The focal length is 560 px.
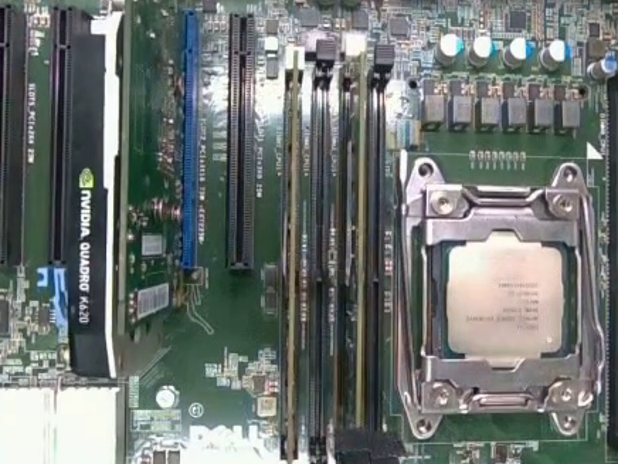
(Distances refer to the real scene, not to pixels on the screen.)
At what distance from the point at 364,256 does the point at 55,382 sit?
0.388ft

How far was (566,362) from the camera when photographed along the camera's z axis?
0.201 m

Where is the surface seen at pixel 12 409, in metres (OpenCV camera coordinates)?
(-0.099, 0.059, 0.190)

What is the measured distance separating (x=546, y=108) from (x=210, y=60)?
12.5 centimetres

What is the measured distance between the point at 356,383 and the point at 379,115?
0.098m

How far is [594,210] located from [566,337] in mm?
50

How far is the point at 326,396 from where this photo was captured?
0.660 ft

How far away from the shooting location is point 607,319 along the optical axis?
8.25 inches

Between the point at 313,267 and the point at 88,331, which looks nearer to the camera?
the point at 88,331

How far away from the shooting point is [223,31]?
8.17 inches

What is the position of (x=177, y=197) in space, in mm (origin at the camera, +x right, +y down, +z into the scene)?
(-43, -11, 185)

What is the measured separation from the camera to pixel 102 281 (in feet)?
0.439

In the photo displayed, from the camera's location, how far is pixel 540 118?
0.204m

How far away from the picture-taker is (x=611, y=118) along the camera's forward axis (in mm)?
211

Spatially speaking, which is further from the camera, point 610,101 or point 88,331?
point 610,101

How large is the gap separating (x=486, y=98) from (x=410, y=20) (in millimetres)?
41

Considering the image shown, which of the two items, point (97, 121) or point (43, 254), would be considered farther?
point (43, 254)

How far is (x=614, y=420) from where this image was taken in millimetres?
205

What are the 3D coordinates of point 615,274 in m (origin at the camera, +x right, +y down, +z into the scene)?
(0.117, 0.016, 0.208)

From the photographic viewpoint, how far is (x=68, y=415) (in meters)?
0.192

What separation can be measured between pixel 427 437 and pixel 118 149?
0.484 ft
